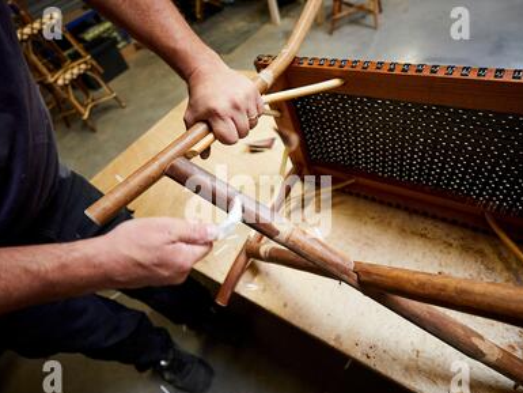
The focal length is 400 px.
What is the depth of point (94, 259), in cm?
48.9
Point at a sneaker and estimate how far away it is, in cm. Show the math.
Pixel: (186, 371)
Endpoints: (160, 361), (211, 384)
Apparent size = √((211 - 160)² + (384 - 361)²) = 56 px
Physical size ≈ 15.0 cm
Depth = focal length · physical size / apparent size = 400 · 15.0 / 56 = 107.1 cm
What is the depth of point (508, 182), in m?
0.656
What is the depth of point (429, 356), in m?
0.649
